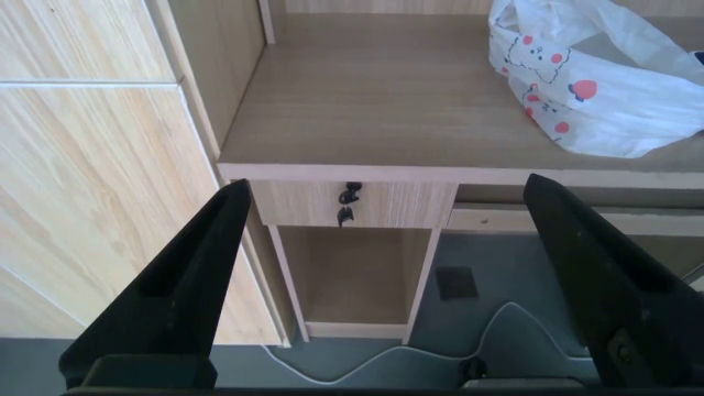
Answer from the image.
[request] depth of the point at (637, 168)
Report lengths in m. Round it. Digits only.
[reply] 0.46
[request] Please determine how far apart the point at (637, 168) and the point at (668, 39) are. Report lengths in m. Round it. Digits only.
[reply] 0.23
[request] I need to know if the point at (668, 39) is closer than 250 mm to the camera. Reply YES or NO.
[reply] NO.
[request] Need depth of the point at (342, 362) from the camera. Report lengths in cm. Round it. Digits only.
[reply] 100
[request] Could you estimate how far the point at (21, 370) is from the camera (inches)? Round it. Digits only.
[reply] 39
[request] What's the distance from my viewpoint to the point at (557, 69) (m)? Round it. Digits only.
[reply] 0.45
